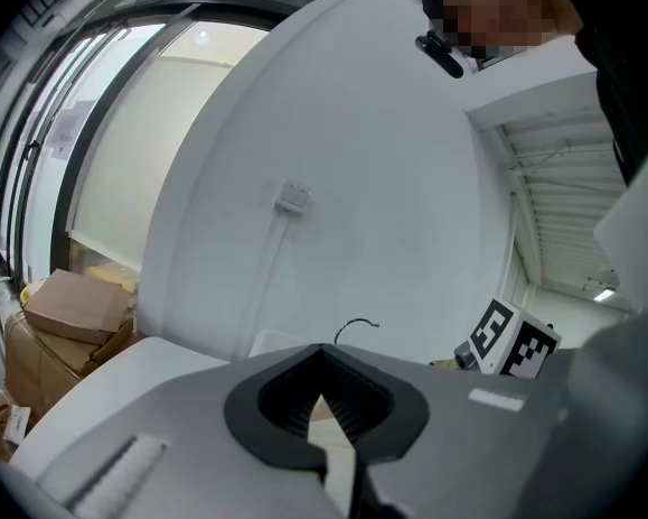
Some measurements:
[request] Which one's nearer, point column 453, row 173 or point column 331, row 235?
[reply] Point column 331, row 235
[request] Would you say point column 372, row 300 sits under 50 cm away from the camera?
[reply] No
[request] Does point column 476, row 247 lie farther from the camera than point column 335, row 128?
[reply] Yes
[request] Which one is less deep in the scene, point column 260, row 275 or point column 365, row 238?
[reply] Point column 260, row 275
